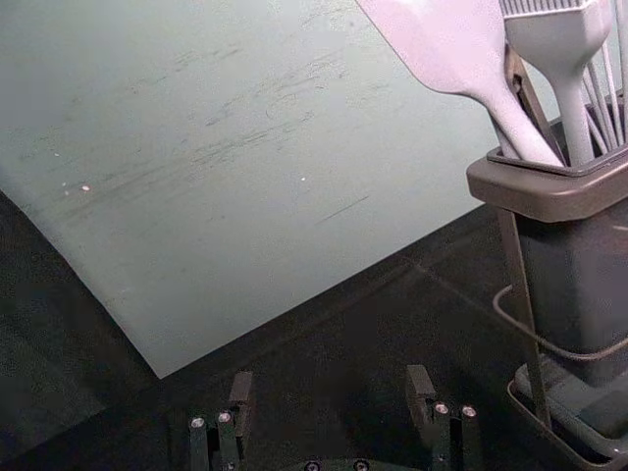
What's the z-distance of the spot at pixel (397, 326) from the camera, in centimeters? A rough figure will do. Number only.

34

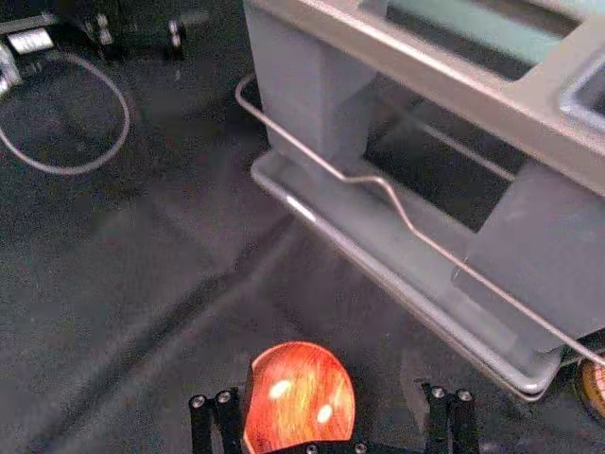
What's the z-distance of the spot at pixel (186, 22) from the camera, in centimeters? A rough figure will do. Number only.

24

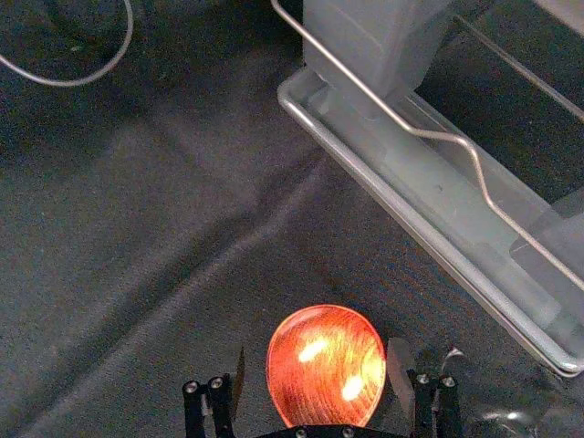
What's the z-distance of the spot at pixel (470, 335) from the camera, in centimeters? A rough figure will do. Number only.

20

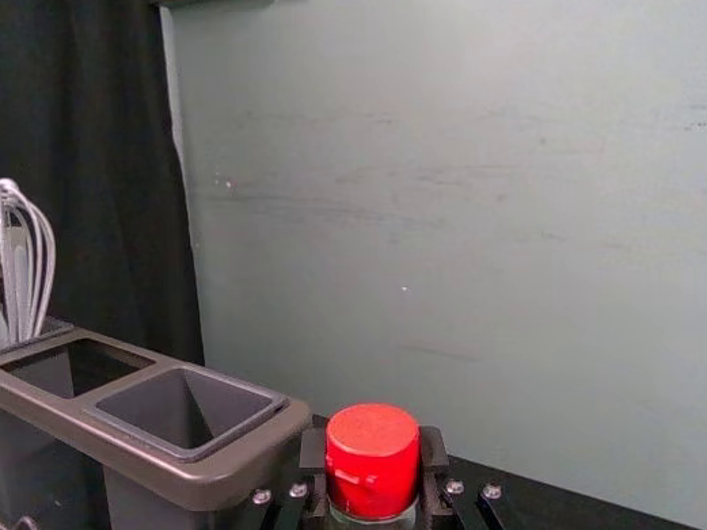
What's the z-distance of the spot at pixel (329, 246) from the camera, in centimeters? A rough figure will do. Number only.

80

